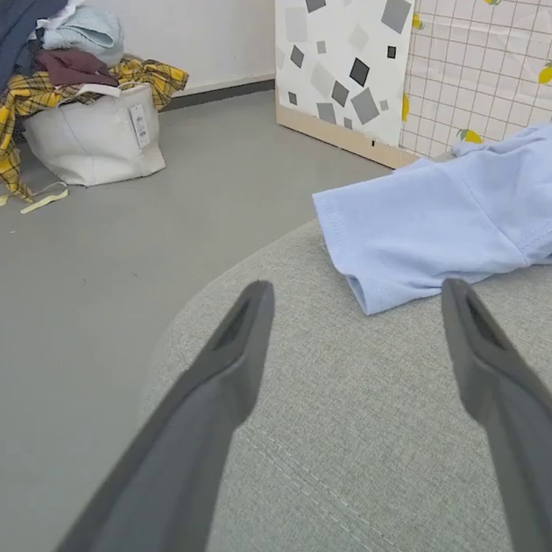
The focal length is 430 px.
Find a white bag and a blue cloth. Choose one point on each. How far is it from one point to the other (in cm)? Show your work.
White bag: at (92, 139), depth ≈ 112.6 cm
Blue cloth: at (477, 215), depth ≈ 30.9 cm
Offset in the image plane ≈ 81.2 cm
Depth offset = 112.6 - 30.9 = 81.7 cm
Straight-line distance = √(offset in the image plane² + depth offset²) = √(81.2² + 81.7²) = 115.2 cm
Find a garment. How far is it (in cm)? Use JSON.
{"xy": [73, 67], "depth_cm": 102.6}
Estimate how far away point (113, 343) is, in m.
0.749
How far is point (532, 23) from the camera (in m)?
0.925
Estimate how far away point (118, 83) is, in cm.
113.5
